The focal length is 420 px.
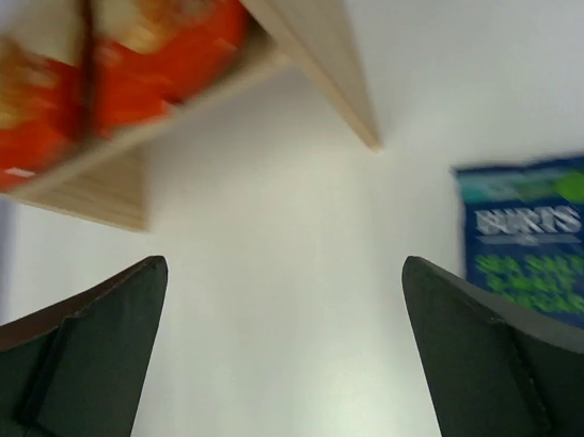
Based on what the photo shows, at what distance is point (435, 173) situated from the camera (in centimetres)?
46.9

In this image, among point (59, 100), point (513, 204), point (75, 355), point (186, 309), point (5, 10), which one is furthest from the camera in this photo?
point (5, 10)

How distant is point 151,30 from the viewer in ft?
1.210

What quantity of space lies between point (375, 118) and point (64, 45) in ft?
1.141

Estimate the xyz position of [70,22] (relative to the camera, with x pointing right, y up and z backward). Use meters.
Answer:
(-0.216, 0.191, -0.398)

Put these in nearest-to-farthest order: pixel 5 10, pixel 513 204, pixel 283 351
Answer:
pixel 513 204, pixel 283 351, pixel 5 10

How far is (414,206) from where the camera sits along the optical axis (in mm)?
472

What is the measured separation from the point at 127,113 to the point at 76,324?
0.322m

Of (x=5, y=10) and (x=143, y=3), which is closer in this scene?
(x=143, y=3)

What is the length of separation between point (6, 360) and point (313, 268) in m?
0.455

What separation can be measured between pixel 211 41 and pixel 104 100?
0.133 metres

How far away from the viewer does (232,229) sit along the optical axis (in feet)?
1.921

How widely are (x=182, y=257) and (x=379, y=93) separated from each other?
1.183ft

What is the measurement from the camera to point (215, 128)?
0.647 m

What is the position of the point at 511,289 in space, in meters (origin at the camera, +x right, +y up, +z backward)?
(0.203, -0.065, -0.386)

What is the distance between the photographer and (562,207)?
0.375 meters

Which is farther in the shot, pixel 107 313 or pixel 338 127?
pixel 338 127

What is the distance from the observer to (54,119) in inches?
14.11

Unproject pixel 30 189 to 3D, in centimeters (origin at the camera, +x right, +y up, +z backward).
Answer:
(-29.8, 3.3, -46.8)

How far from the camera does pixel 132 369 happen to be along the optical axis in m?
0.118

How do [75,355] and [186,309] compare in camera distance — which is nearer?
[75,355]

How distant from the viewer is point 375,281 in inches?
18.64

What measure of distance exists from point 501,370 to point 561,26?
49.4 cm
